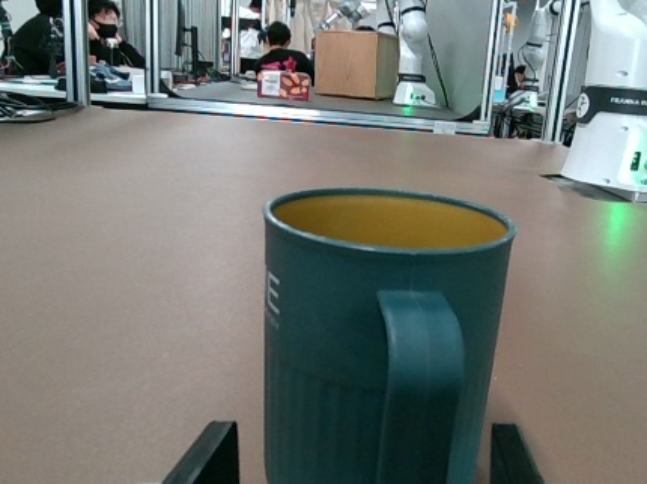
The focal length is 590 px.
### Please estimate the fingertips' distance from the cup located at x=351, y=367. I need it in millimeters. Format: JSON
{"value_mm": 26}

